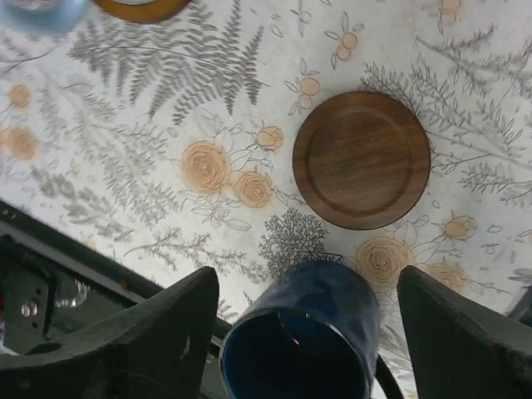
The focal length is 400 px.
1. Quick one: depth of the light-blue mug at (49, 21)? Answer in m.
around 0.254 metres
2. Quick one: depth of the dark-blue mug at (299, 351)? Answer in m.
around 0.304 metres
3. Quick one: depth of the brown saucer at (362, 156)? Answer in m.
around 0.259 metres
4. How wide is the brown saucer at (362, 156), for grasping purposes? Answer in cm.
around 8.9 centimetres
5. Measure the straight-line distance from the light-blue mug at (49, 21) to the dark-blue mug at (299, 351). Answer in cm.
around 27.9 centimetres
